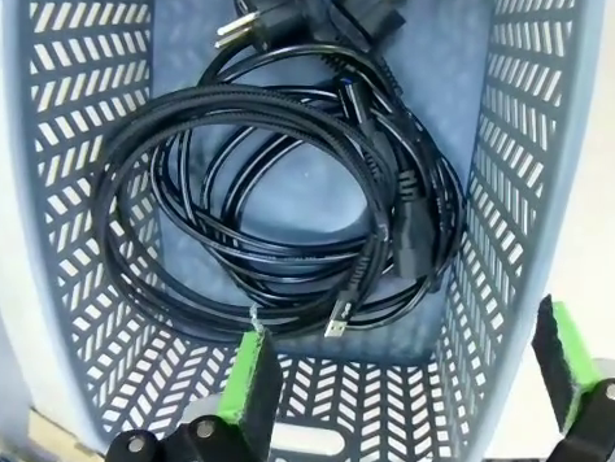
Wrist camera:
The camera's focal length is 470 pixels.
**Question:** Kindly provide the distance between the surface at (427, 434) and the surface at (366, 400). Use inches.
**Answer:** 2.0

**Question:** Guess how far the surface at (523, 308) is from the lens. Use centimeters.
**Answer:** 17.2

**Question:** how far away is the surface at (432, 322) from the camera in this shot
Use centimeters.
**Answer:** 32.0

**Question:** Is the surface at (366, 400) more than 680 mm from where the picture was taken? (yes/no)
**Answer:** No

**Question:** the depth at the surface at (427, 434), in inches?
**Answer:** 10.9

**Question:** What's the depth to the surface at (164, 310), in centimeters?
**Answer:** 29.4

